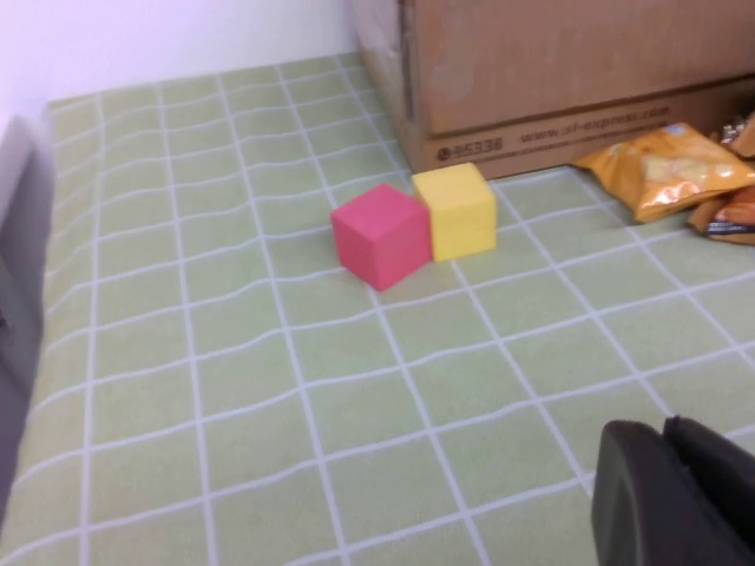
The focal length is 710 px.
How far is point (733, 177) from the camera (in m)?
0.386
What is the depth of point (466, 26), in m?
0.374
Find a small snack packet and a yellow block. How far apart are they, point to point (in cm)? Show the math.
Small snack packet: at (669, 170), depth: about 39.7 cm
Yellow block: at (457, 195), depth: about 38.1 cm
Offset in the image plane: about 12.0 cm
Depth offset = 39.7 - 38.1 = 1.6 cm
Straight-line distance = sqrt(offset in the image plane^2 + depth offset^2) = sqrt(12.0^2 + 1.6^2) = 12.1 cm
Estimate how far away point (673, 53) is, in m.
0.413
